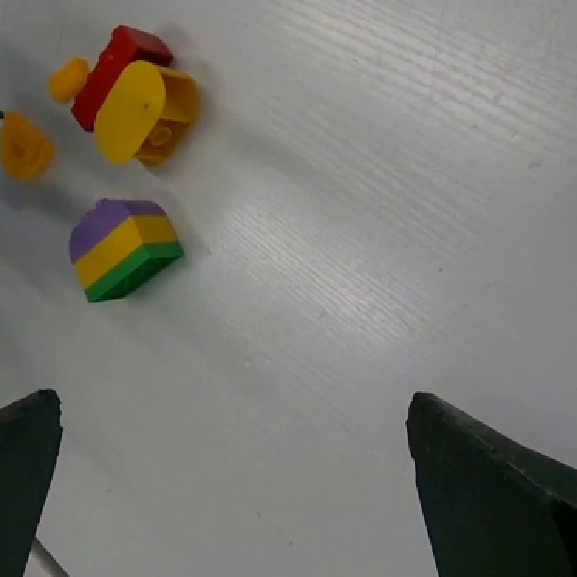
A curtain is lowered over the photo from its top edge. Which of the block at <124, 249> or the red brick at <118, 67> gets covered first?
the red brick
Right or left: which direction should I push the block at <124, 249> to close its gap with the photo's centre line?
right
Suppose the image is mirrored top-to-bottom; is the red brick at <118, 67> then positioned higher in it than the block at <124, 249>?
no
